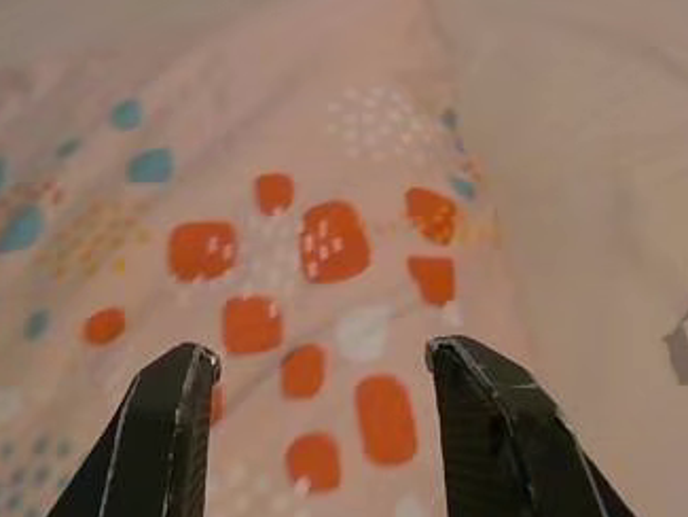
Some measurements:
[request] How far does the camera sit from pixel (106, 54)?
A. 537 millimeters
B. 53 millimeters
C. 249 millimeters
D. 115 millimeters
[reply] A.
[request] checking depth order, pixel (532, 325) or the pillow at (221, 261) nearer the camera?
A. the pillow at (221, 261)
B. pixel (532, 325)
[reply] A.
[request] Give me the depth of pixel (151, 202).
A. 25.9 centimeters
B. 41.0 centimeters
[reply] B.
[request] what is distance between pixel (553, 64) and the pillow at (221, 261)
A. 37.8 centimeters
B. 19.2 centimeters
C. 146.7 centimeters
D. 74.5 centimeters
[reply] A.
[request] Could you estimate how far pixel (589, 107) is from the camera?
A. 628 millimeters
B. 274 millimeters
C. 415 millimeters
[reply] A.
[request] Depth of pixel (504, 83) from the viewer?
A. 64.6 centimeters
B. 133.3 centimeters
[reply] A.
